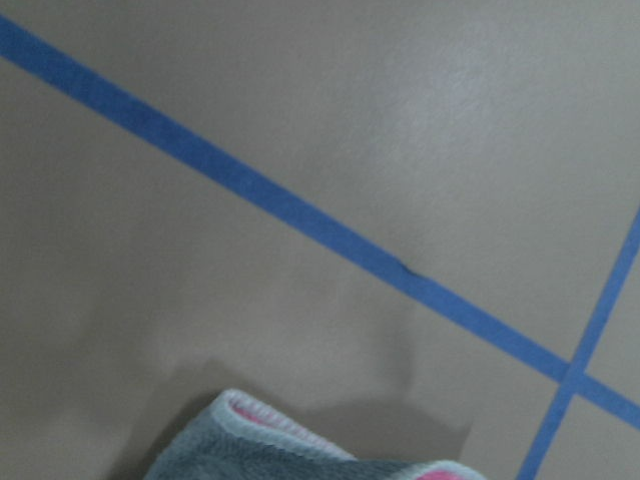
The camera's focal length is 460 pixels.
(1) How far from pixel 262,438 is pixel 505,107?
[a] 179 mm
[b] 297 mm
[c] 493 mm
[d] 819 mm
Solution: [a] 179 mm
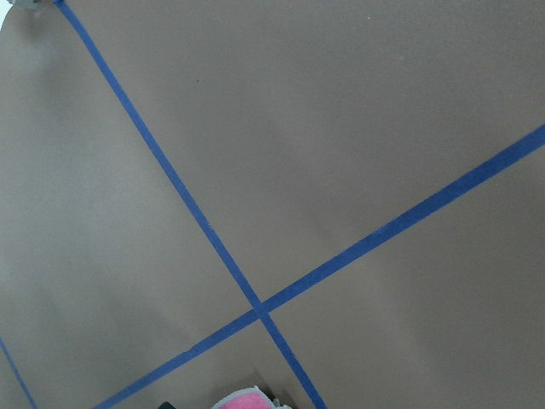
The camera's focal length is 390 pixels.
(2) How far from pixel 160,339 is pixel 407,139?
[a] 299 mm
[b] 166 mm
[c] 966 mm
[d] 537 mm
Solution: [a] 299 mm
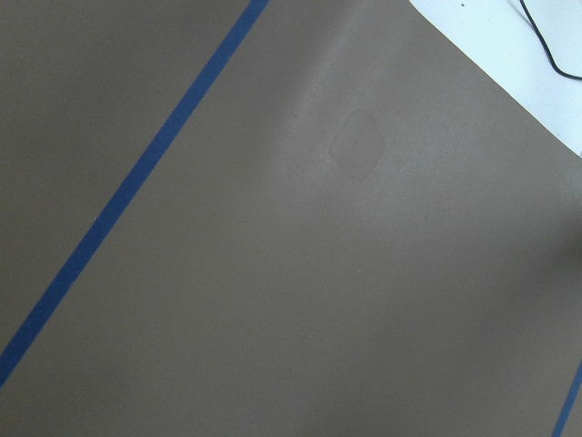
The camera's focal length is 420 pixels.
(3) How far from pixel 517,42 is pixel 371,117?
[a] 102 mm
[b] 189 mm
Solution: [b] 189 mm
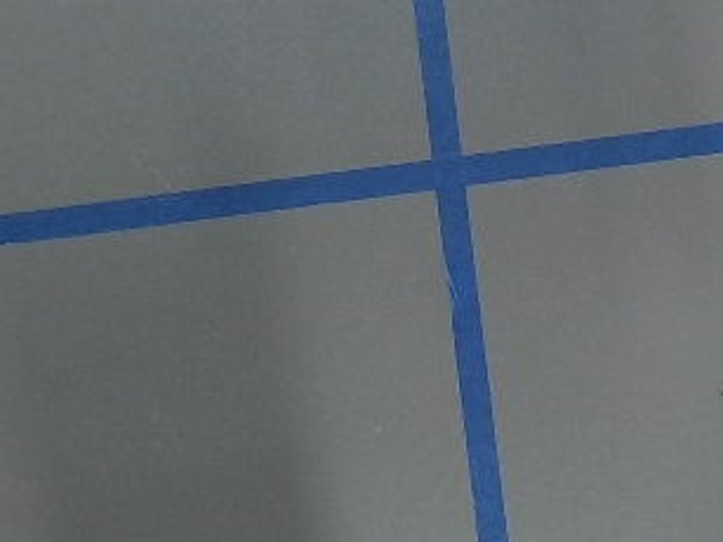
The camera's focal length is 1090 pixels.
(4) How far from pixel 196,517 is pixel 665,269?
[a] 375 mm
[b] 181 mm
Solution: [b] 181 mm
